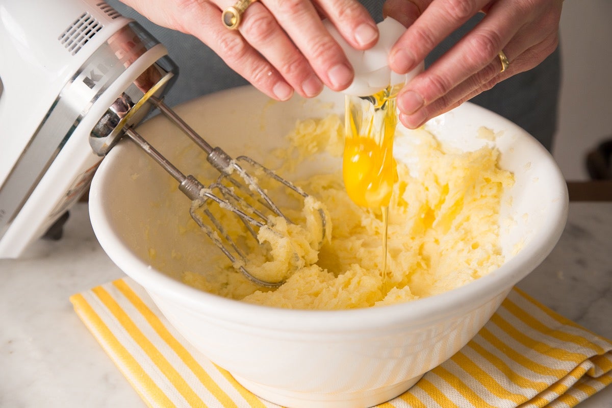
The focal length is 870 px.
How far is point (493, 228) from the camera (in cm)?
59.0
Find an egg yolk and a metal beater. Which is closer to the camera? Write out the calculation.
Egg yolk: at (370, 149), depth ≈ 56.5 cm
Metal beater: at (219, 193), depth ≈ 64.4 cm
Depths: 56.5 < 64.4
Closer to the camera: egg yolk
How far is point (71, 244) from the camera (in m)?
0.688
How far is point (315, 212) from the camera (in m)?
0.631
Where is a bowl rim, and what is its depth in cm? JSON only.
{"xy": [334, 316], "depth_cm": 44.1}
